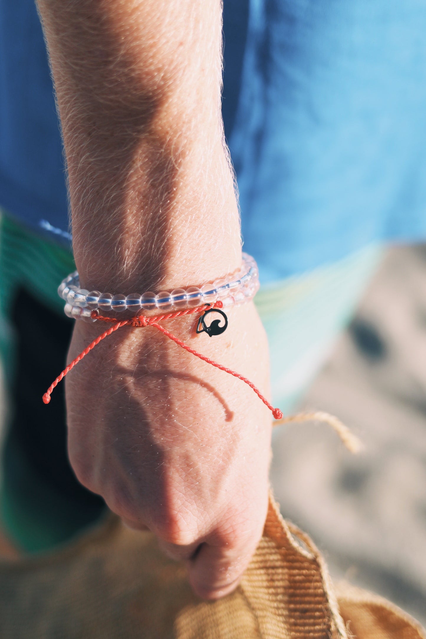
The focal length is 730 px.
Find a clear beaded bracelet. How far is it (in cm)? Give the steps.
Position in the image: (165, 299)
Edge pixels: (65, 305), (256, 286)
Size in the image = √((256 - 65)² + (305 - 286)²) = 192 px
True size ≈ 6.8 cm
Distance from the camera = focal length · true size / size in the image = 730 · 6.8 / 192 = 25.9 cm
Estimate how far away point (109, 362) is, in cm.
25.9
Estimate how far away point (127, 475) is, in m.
0.259
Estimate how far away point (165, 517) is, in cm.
25.7
